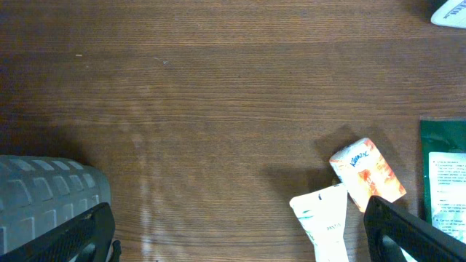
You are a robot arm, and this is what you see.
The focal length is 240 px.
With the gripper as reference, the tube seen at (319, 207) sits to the right.
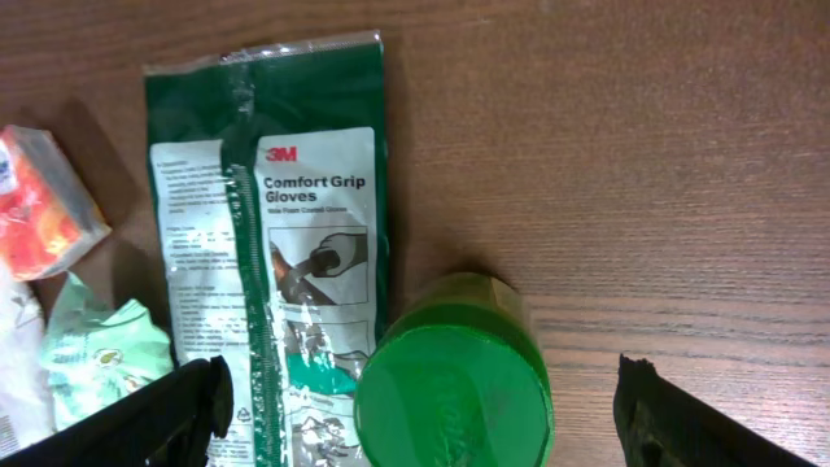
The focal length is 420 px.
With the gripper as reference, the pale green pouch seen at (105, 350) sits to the left.
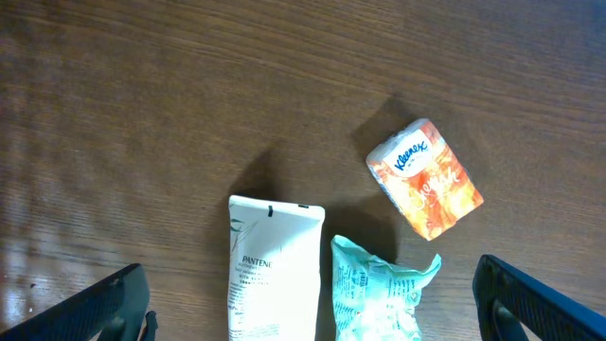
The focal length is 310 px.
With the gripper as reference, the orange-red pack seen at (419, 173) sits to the right.
